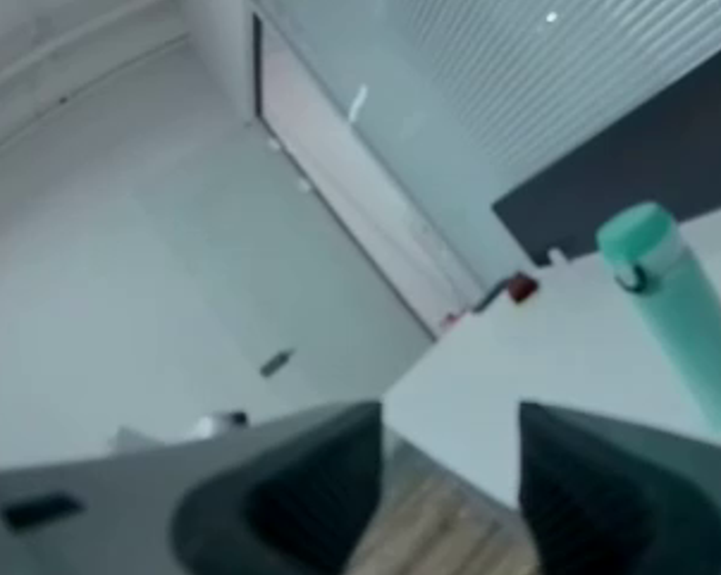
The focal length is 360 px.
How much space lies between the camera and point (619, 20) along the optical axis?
0.40m

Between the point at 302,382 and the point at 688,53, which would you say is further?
the point at 302,382

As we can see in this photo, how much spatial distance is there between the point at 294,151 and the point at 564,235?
196.8 cm

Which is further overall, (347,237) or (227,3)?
(347,237)

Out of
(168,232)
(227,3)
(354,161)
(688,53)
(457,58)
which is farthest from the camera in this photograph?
(354,161)

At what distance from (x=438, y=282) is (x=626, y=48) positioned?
2.21 meters

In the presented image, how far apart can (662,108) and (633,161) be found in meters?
0.12

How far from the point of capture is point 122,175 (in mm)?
2141

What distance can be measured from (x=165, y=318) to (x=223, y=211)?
0.71 m

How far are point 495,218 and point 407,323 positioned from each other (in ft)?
4.24

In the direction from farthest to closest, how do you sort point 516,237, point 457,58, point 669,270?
1. point 516,237
2. point 457,58
3. point 669,270

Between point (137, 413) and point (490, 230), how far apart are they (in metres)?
2.11

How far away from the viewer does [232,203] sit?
217.5 centimetres

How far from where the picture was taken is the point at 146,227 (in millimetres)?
2097

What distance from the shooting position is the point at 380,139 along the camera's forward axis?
1.24 m

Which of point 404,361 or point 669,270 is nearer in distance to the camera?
point 669,270

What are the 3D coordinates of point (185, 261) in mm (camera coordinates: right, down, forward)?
(-1041, -134, 2094)

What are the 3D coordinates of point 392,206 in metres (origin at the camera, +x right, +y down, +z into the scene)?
(0.228, -0.595, 2.583)

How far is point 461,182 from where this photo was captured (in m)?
1.04

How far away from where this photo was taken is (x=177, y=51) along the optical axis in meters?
2.35

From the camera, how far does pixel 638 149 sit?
0.49m

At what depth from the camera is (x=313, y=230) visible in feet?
7.30

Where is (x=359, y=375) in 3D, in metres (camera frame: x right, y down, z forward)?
(-0.014, 0.520, 2.135)
